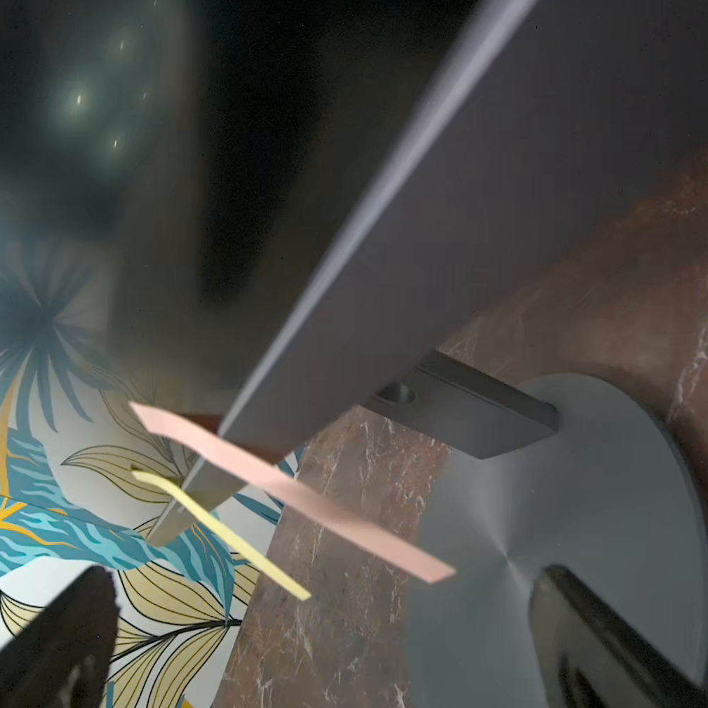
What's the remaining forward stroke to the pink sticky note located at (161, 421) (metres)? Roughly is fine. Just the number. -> 0.04
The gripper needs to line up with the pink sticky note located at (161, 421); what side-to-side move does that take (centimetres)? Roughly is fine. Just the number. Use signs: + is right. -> -4
